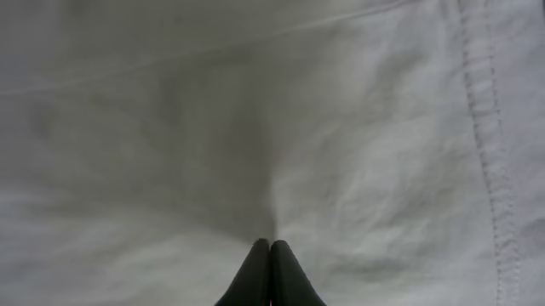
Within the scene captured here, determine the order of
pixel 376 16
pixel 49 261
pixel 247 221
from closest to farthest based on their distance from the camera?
pixel 376 16 < pixel 247 221 < pixel 49 261

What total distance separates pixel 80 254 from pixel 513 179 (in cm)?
16.8

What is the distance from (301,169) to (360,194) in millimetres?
22

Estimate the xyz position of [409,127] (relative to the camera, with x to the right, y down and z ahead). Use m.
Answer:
(0.044, -0.008, 0.087)

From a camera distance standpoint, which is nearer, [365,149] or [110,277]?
[365,149]

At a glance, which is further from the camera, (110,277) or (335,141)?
(110,277)

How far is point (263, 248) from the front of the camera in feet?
0.273

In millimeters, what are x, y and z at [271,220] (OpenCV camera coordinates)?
(0, 25, 102)

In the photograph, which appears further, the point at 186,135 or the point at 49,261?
the point at 49,261

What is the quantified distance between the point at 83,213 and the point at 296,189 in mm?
90

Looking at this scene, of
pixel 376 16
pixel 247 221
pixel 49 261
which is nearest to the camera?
pixel 376 16

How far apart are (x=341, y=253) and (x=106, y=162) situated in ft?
0.314

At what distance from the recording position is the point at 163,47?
9.0 cm

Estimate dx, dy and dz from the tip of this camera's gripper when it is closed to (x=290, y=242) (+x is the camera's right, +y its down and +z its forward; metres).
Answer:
(0.008, -0.001, 0.008)

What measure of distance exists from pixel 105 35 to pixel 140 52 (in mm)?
13

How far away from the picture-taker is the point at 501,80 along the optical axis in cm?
8.0

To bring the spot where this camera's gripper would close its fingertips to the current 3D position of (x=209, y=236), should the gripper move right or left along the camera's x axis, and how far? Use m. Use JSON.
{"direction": "left", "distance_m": 0.023}

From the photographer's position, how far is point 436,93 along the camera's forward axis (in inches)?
3.28

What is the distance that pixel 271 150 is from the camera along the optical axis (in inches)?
3.71

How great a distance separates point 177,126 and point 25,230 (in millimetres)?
90

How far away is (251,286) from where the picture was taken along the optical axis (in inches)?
2.43

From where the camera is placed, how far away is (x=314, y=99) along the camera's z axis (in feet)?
0.290

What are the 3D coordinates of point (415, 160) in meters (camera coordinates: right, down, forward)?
(0.047, 0.003, 0.090)

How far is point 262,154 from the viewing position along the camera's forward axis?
95mm

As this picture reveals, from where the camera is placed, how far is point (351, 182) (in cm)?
9.3

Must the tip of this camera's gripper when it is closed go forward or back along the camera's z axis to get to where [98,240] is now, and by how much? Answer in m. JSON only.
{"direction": "forward", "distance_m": 0.023}

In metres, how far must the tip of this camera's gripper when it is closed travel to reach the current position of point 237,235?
0.017
